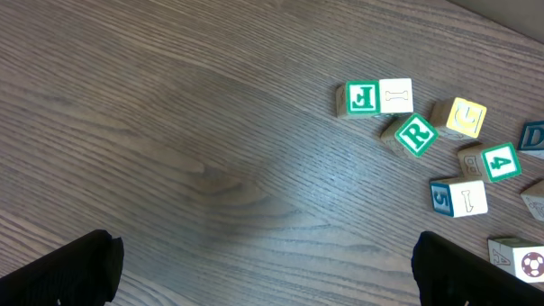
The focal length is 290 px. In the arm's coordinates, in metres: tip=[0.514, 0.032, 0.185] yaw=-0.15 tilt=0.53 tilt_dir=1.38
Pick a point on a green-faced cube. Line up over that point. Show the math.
Green-faced cube: pixel (488, 161)
Spot straight below the gripper: (249, 193)
Offset right in the picture ≈ 0.208 m
Offset up in the picture ≈ 0.034 m
Picture right, in the arm's axes = (cos(yaw), sin(yaw)) = (cos(-0.15), sin(-0.15)) = (0.989, -0.149)
Picture up, in the arm's axes = (-sin(yaw), cos(yaw)) = (0.149, 0.989)
Move = offset right × picture right + offset up × picture up = 0.208 × (0.989, -0.149) + 0.034 × (0.149, 0.989) = (0.211, 0.003) m
Target = tip + move = (0.514, 0.032) + (0.211, 0.003) = (0.725, 0.035) m
Length of the move = √(0.211² + 0.003²) = 0.211 m
Lined up before the move (within 0.02 m)? 0.211 ≥ 0.02, so no
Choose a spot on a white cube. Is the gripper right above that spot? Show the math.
White cube: pixel (458, 193)
Spot straight below the gripper: (249, 193)
Offset right in the picture ≈ 0.182 m
Offset up in the picture ≈ 0.004 m
Picture right, in the arm's axes = (cos(yaw), sin(yaw)) = (cos(-0.15), sin(-0.15)) = (0.989, -0.149)
Picture up, in the arm's axes = (-sin(yaw), cos(yaw)) = (0.149, 0.989)
Move = offset right × picture right + offset up × picture up = 0.182 × (0.989, -0.149) + 0.004 × (0.149, 0.989) = (0.181, -0.023) m
Target = tip + move = (0.514, 0.032) + (0.181, -0.023) = (0.695, 0.009) m
Length of the move = √(0.181² + (-0.023)²) = 0.182 m
Lined up (within 0.02 m)? 0.182 ≥ 0.02, so no
